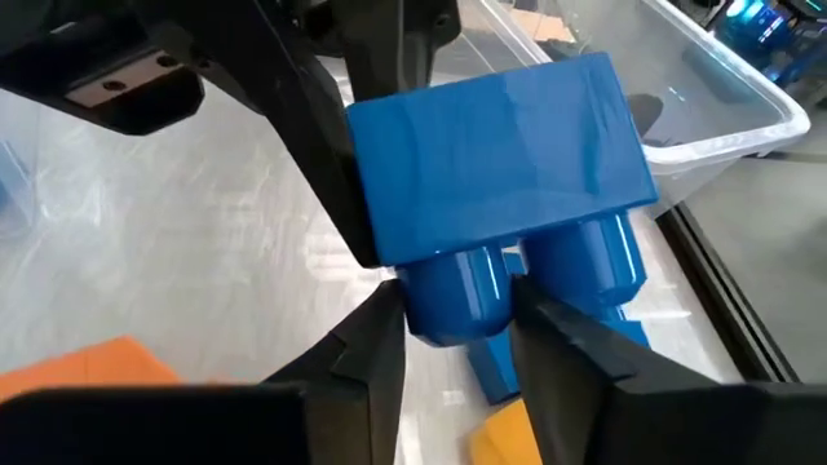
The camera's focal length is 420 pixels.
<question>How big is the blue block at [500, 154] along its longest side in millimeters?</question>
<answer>62</answer>
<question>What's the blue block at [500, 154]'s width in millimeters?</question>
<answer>37</answer>
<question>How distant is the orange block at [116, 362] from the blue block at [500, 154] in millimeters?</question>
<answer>224</answer>
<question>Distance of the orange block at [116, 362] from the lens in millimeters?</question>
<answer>212</answer>
